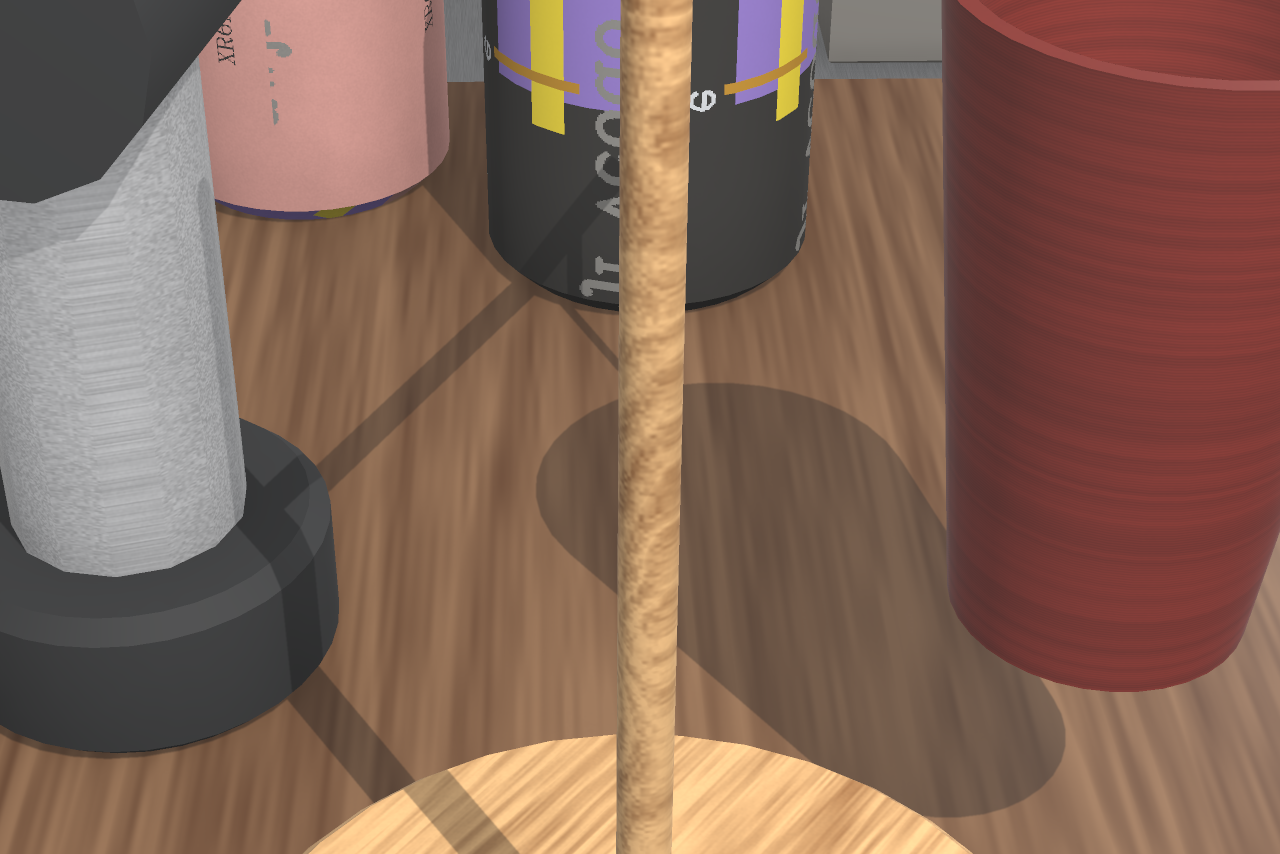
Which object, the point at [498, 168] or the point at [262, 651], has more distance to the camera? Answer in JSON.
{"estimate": "point at [498, 168]"}
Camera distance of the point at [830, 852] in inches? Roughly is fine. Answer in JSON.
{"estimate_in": 16}
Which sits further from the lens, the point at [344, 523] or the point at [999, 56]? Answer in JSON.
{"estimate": "point at [344, 523]"}
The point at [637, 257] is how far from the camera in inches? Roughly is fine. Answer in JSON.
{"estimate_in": 11}
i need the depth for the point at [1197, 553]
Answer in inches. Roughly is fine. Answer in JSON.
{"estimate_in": 14}
